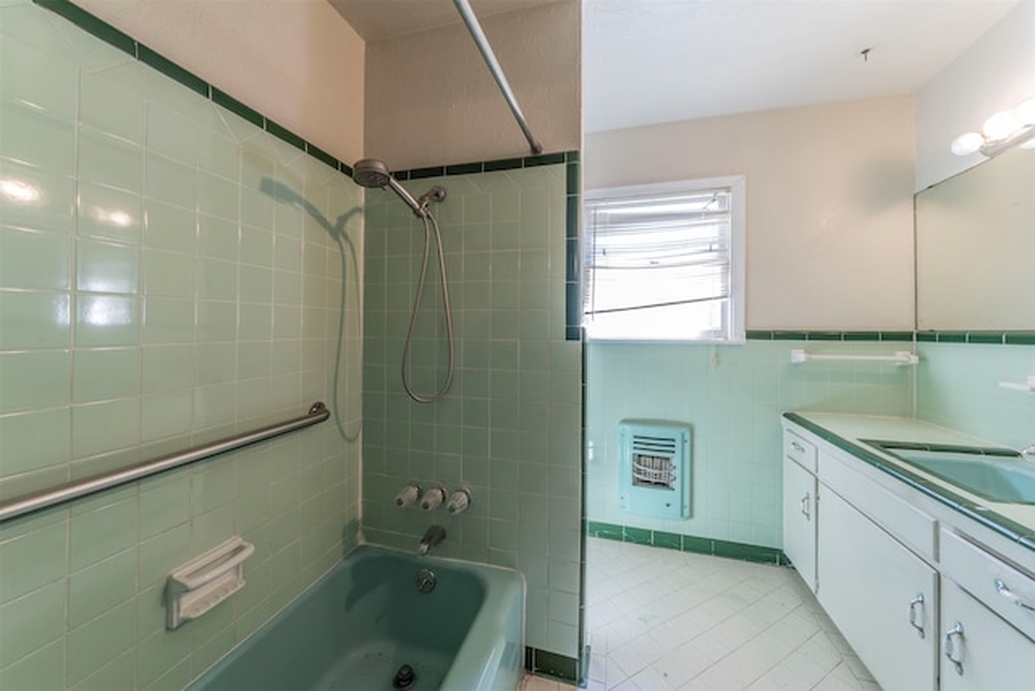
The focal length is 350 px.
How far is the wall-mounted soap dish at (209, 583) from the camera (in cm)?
87.9
